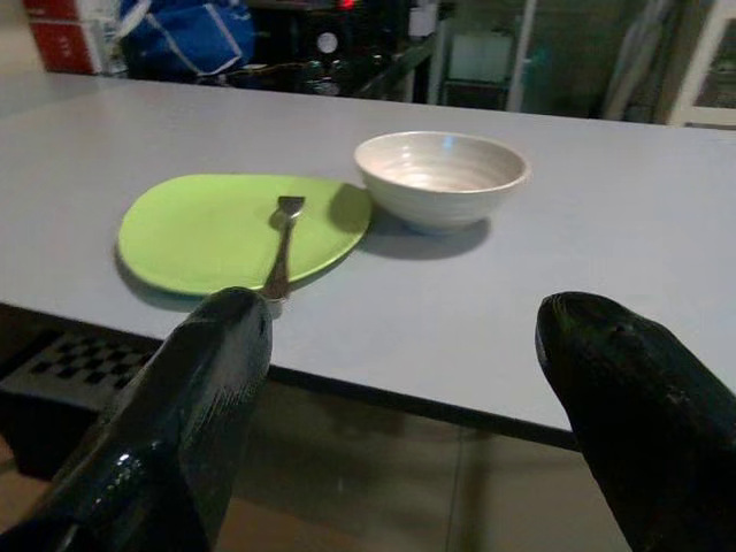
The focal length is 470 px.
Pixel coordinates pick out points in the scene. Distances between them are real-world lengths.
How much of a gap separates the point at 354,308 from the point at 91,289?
0.614ft

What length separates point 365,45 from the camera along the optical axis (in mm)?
1110

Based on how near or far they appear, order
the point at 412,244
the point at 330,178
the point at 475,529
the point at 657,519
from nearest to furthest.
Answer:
1. the point at 657,519
2. the point at 412,244
3. the point at 330,178
4. the point at 475,529

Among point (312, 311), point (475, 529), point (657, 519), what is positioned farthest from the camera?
point (475, 529)

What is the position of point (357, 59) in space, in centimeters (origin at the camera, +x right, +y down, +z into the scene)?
(-2.1, -48.8, 108.5)

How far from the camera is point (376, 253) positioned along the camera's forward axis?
0.362 meters

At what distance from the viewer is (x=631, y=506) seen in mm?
71

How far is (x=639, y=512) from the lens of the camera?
0.069 meters

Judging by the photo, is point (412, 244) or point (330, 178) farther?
point (330, 178)

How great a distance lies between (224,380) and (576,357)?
61 millimetres

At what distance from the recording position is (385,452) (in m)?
0.927

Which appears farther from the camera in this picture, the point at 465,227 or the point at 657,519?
the point at 465,227

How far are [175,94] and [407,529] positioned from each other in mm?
866

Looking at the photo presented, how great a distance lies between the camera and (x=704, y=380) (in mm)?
64

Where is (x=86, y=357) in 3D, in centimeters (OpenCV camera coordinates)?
(-54.3, 17.0, 90.8)

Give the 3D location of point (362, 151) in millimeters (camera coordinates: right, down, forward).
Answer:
(-3, -106, 418)

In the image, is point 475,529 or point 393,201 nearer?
point 393,201

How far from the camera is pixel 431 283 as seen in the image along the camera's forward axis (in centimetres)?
32.7

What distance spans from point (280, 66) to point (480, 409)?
997 mm

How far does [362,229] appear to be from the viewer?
37.9 cm

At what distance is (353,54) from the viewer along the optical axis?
1082 millimetres

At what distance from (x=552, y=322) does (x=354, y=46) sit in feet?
3.692
